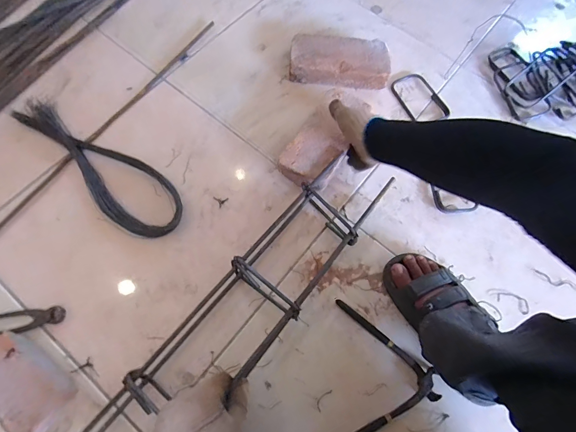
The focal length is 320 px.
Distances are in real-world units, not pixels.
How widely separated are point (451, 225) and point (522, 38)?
544 millimetres

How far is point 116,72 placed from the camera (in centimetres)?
73.8

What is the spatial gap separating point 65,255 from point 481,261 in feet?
2.572

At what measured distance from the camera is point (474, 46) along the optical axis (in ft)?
2.572

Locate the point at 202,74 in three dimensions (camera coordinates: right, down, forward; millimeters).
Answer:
(-196, -322, 739)

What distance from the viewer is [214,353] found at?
1.820 ft

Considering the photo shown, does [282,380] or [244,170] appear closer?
[282,380]

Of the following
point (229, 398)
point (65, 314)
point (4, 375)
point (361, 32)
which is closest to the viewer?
point (229, 398)

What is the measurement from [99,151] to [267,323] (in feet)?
1.576

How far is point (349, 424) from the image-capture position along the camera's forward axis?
51.9 cm

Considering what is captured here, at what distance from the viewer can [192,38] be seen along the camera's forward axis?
790 mm

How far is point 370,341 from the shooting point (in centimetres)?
56.5

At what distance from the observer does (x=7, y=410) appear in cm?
47.7

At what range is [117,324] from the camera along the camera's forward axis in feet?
1.832

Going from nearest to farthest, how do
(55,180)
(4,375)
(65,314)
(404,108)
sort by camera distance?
(4,375), (65,314), (55,180), (404,108)

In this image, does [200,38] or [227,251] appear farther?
[200,38]

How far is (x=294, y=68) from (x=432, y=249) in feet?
1.556

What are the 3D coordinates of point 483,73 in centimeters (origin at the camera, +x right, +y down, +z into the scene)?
(46.4, -33.7, 76.9)

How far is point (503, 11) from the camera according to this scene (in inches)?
31.42

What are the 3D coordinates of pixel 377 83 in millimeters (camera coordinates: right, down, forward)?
(195, -289, 709)

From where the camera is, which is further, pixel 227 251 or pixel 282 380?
pixel 227 251

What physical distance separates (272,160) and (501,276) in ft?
1.644

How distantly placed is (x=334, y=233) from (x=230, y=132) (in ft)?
1.003
